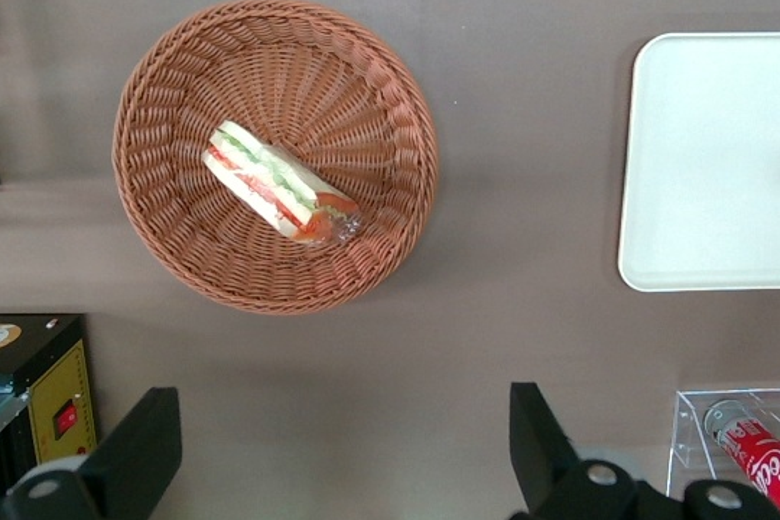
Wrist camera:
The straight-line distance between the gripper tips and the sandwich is 31.8 cm.
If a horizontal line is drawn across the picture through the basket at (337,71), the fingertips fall below it.
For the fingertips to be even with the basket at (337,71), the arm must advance 39.3 cm.
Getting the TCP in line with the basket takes 2.9 cm to the left and 9.9 cm up.
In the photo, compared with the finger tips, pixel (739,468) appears lower.
